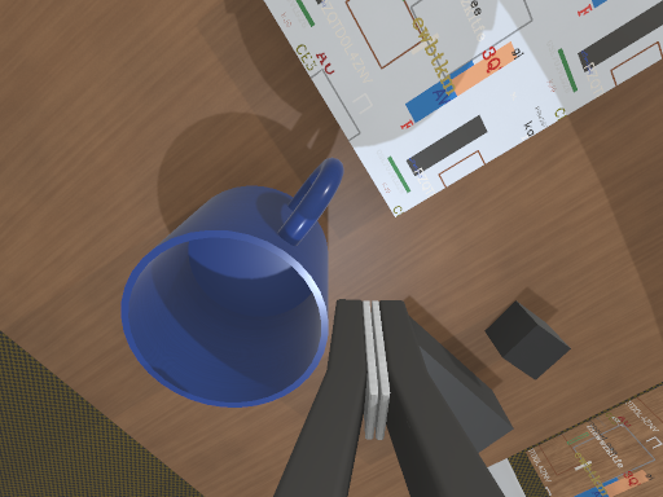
range to the mug from gripper tips: 0.145 m
fingertip distance (the spot at pixel (337, 215)): 0.121 m
the block at (526, 341) left/right of gripper: Right
measured fingertip distance to the spot at pixel (298, 65): 0.145 m
lateral correction for the spot at pixel (191, 100): Left
